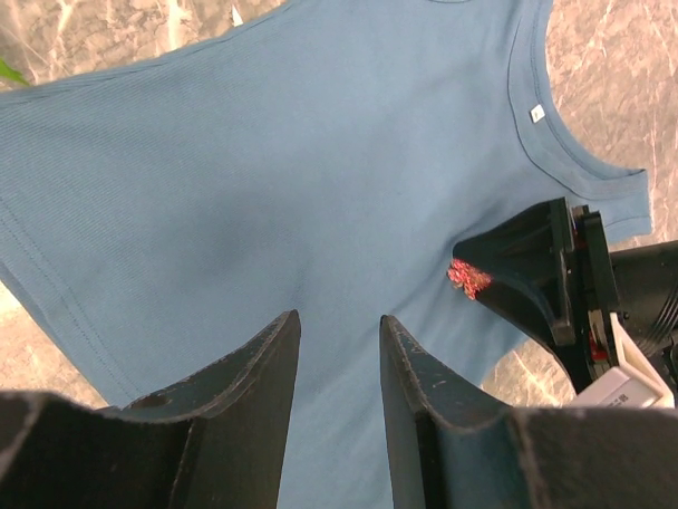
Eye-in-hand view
To get the brooch closer to the gripper, should someone slide it left or right in the camera image? Answer in JSON.
Answer: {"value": "left"}
In a 180-degree rotated copy of this photo, is the gripper to the left of the brooch? Answer in JSON.
Answer: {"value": "no"}
